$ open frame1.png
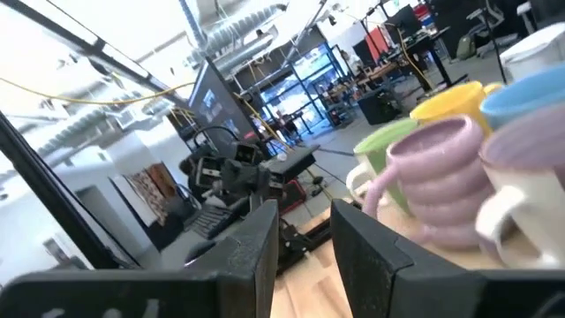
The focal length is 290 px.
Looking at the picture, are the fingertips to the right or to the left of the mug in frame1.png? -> left
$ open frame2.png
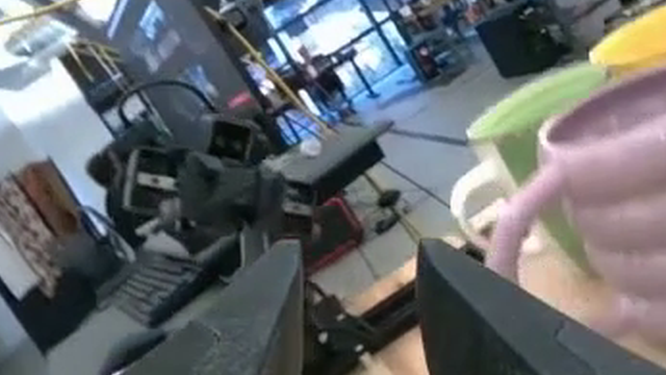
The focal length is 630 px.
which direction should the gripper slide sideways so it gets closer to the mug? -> right
